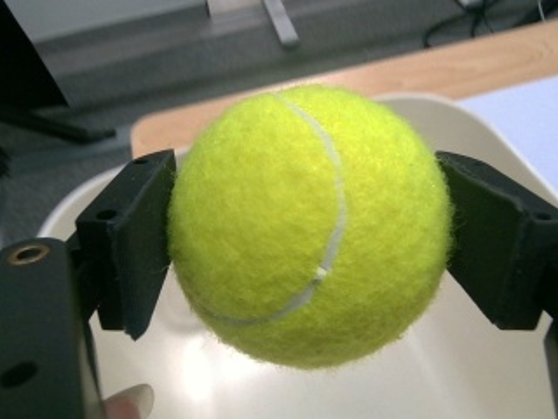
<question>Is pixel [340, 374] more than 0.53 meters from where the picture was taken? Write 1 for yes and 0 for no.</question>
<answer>0</answer>
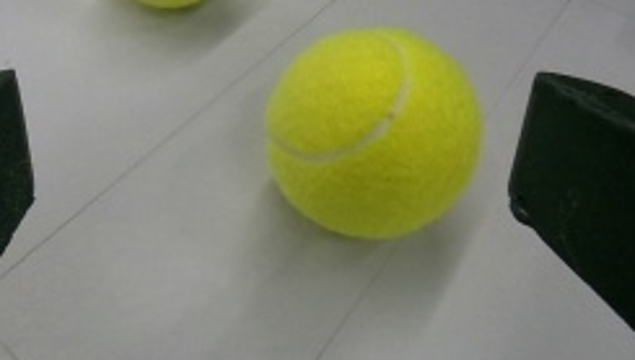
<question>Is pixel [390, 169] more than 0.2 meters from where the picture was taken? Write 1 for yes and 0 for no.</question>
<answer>0</answer>
